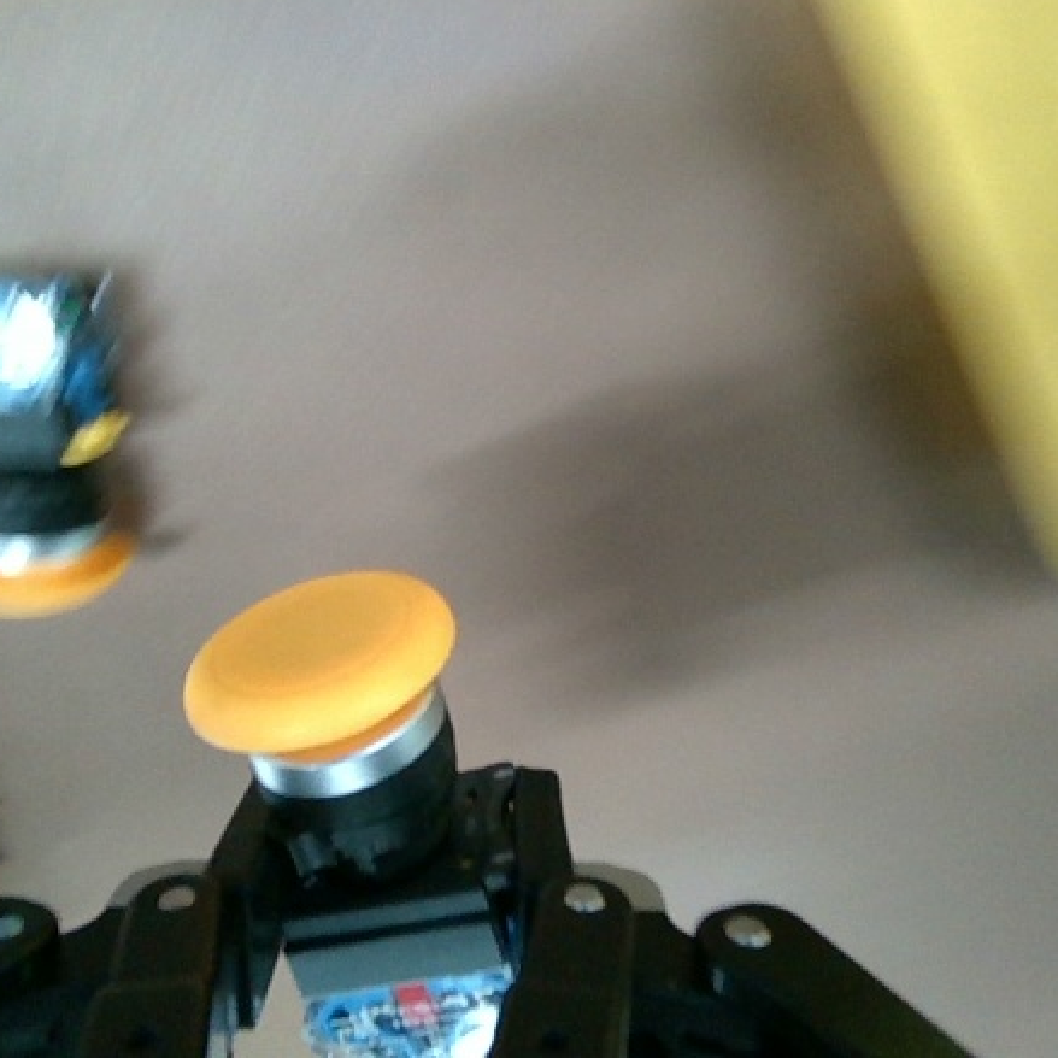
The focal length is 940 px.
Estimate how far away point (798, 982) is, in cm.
10.0
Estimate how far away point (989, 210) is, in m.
0.195
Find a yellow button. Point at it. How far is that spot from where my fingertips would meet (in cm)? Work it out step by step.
Where the fingertips would meet: pixel (409, 822), depth: about 16.4 cm
Yellow button: pixel (333, 654), depth: about 13.3 cm
Forward = object depth - fingertip depth = 13.3 - 16.4 = -3.1 cm
Right of the fingertips: about -0.9 cm
Down from the fingertips: about -3.5 cm
Distance = sqrt(forward^2 + right^2 + down^2) = sqrt((-3.1)^2 + (-0.9)^2 + (-3.5)^2) = 4.8 cm
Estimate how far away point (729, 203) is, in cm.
20.1
